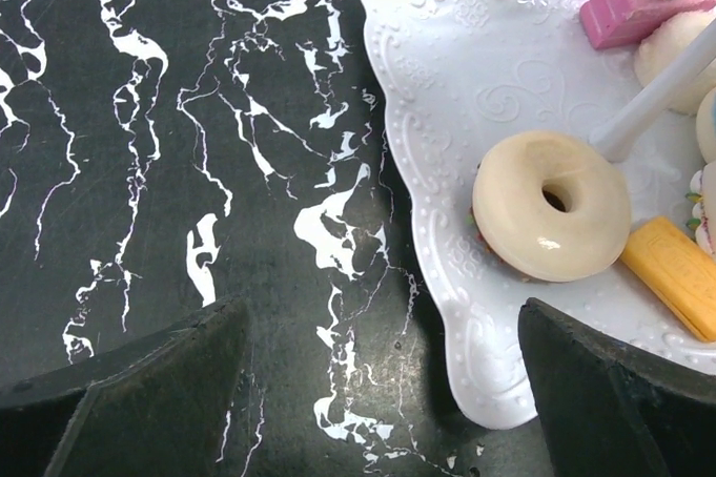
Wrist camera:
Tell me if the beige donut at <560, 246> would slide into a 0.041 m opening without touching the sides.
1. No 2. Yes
1
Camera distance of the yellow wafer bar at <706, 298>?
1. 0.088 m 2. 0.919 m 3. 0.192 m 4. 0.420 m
3
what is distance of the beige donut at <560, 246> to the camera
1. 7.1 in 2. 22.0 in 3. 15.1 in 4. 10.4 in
1
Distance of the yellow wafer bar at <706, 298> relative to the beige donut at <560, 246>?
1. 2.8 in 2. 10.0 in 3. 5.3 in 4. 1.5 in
1
